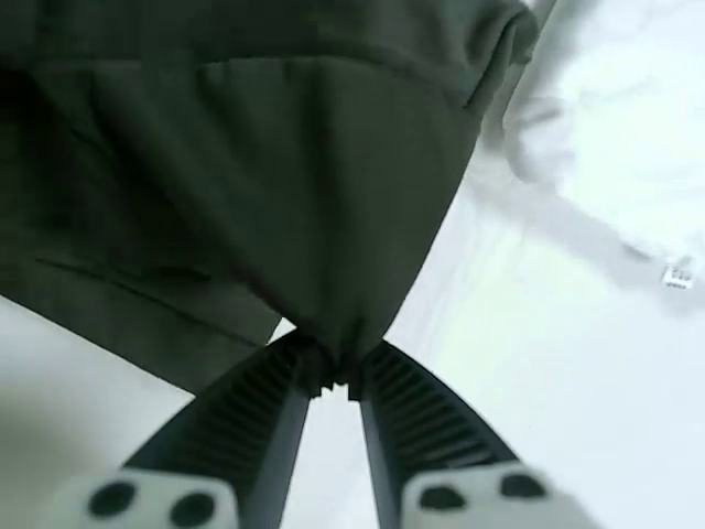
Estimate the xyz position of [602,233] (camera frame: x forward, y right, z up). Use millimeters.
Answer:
(217, 104, 14)

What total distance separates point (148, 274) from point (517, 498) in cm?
15.1

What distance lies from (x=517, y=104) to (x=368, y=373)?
0.127 m

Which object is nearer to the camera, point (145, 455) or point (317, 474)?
point (145, 455)

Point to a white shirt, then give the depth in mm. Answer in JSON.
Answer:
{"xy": [616, 132], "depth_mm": 186}

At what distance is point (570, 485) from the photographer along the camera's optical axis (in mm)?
231

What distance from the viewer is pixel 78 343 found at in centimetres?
18.8

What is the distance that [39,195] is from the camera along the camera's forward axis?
0.576 feet

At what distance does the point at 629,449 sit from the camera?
0.234m

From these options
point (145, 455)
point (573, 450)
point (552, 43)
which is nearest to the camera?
point (145, 455)

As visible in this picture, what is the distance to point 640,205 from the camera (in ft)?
0.632

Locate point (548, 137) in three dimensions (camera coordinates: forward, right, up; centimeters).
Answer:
(18.1, 6.7, 4.6)

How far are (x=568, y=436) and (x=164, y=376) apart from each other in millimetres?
177

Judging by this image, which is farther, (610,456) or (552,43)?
(610,456)

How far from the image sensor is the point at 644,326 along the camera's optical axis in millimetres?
226

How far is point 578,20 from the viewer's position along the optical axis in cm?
18.7

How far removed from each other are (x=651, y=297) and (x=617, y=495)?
0.096 meters

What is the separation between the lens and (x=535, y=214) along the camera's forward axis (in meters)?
0.211
